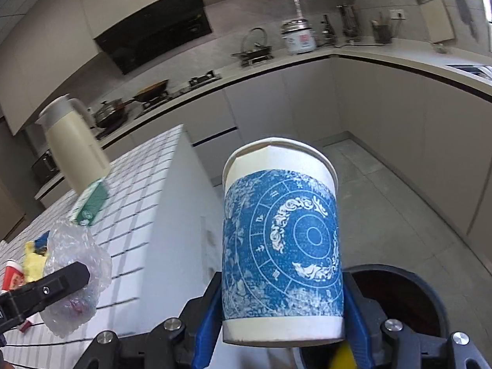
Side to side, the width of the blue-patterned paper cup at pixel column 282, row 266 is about 5.1 cm.
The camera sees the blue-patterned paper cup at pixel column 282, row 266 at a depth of 8.7 cm.
